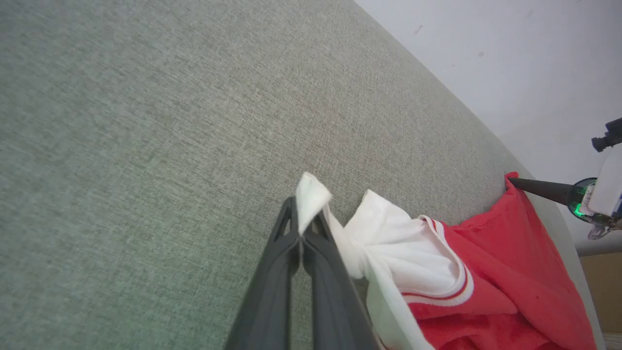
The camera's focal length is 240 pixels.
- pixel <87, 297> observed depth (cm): 8
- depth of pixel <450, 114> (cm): 29
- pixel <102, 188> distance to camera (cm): 10
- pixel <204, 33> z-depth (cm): 14
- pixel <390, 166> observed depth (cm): 18
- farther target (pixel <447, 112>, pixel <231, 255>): pixel <447, 112>
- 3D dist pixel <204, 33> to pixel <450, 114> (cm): 28
